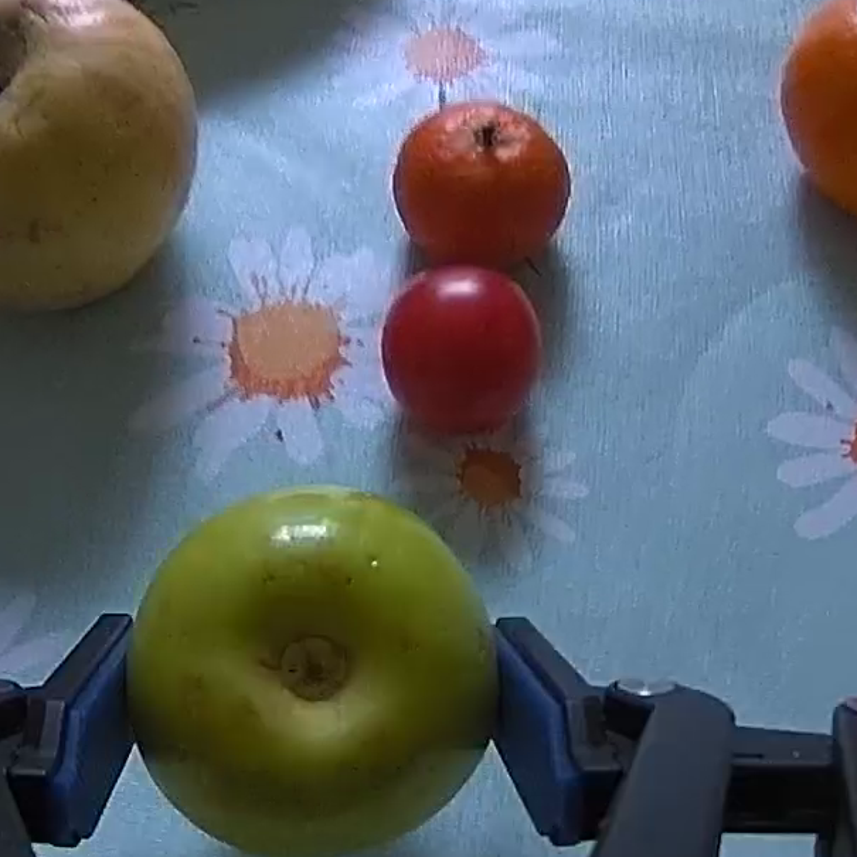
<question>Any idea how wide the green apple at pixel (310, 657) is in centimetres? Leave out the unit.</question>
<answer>4</answer>
